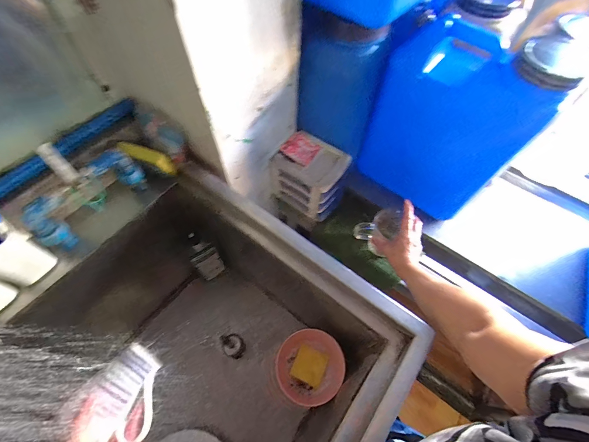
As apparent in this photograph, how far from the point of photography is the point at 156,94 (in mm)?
633

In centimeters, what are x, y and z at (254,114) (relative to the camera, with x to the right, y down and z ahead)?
(-7.9, -21.3, 57.4)

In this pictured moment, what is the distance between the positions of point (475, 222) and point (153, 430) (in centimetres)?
114.0

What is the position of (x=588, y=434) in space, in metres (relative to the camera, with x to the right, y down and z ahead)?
(0.190, 0.138, 0.185)

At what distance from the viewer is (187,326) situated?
82.5 centimetres

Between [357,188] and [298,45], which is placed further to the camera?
[357,188]

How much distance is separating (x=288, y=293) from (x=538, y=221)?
81.9 centimetres

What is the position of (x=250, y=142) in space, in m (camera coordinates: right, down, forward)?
(-0.094, -0.171, 0.622)

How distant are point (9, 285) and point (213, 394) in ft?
1.66

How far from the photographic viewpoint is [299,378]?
69.2 cm

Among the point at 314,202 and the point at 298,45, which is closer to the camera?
the point at 298,45

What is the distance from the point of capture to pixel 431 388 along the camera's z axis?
1258 mm

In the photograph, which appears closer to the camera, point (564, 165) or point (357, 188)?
point (357, 188)

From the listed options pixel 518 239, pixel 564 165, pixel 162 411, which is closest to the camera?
pixel 162 411

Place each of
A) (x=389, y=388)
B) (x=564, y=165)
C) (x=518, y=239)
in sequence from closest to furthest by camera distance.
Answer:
(x=389, y=388) → (x=518, y=239) → (x=564, y=165)

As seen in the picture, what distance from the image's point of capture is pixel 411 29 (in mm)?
561

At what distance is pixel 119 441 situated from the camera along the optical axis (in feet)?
1.26

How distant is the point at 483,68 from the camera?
1.766 ft

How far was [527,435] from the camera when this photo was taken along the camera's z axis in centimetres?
22.4

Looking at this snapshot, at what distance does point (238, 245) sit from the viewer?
899 mm

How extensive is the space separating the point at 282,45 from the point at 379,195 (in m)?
0.52

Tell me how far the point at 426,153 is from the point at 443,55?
0.748 ft

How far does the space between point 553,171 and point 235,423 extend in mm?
1407
